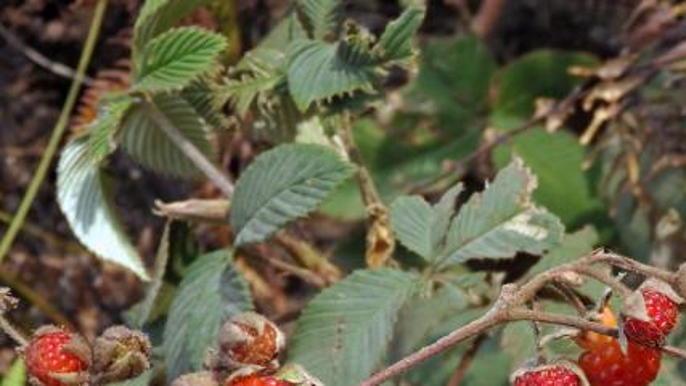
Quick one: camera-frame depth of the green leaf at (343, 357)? Roughly 26 centimeters.
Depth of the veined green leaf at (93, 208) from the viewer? Close to 29 centimeters.
